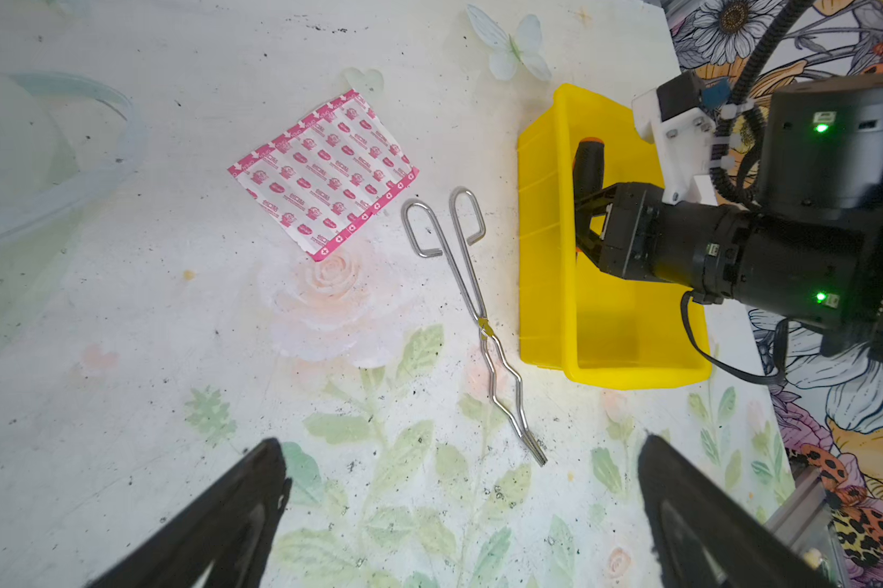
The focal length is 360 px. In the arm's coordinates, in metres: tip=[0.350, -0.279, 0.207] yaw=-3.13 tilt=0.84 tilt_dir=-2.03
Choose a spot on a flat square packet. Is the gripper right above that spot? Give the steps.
Flat square packet: at (324, 173)
Spot straight below the gripper: (340, 398)
Error right in the picture ≈ -0.024 m
Error up in the picture ≈ 0.156 m
Picture right, in the arm's axes = (cos(yaw), sin(yaw)) = (cos(-3.13), sin(-3.13)) = (-1.000, -0.012)
Picture up, in the arm's axes = (-sin(yaw), cos(yaw)) = (0.012, -1.000)
Move = error right × picture right + error up × picture up = -0.024 × (-1.000, -0.012) + 0.156 × (0.012, -1.000) = (0.026, -0.156) m
New position = tip + move = (0.350, -0.279) + (0.026, -0.156) = (0.376, -0.435) m
Distance to move = √(0.026² + (-0.156)²) = 0.158 m
Lined up (within 0.02 m)? 0.158 ≥ 0.02, so no
